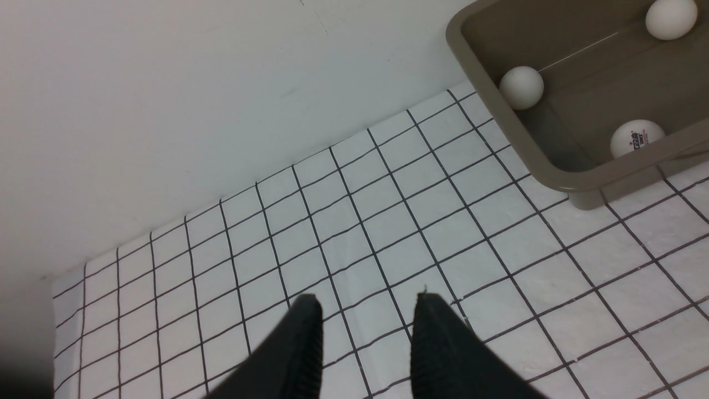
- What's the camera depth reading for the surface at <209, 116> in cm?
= 50.3
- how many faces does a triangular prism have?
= a triangular prism has five faces.
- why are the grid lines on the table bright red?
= they aren't red, they're black
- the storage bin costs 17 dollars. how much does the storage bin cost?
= the storage bin costs 17 dollars.
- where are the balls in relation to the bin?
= the balls are inside the bin.
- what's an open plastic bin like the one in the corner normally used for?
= holding or storing things
